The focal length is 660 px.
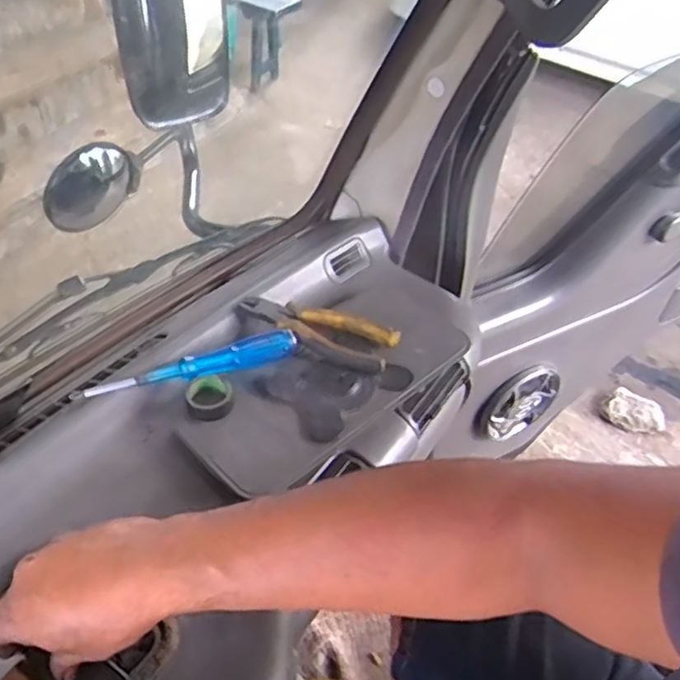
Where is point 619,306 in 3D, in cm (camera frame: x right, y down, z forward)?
(48.5, -5.7, 115.5)

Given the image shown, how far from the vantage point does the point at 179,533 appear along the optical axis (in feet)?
1.405

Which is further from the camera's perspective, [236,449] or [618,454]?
[618,454]

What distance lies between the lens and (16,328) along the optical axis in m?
0.626

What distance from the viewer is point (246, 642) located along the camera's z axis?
451 mm

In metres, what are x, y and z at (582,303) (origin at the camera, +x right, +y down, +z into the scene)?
(0.406, -0.061, 1.112)

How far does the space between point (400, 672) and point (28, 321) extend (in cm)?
50.1

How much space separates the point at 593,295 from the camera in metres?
1.103

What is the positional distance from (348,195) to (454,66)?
0.800ft

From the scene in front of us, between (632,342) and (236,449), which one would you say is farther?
(632,342)

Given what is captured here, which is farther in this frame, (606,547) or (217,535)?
(217,535)

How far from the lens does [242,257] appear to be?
0.813 meters

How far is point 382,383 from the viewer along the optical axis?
0.604 metres

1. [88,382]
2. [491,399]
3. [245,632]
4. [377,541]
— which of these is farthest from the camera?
[491,399]

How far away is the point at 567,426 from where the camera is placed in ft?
7.139

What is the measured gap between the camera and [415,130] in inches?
27.13

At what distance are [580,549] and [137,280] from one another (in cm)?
51.8

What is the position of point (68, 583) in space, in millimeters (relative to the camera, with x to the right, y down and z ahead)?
(-171, 153, 414)

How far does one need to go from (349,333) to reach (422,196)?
211mm

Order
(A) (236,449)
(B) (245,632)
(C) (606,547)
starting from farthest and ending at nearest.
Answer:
(A) (236,449) → (B) (245,632) → (C) (606,547)

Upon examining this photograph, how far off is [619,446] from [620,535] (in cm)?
199.2

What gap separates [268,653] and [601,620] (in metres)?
0.229

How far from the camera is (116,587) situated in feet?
1.349
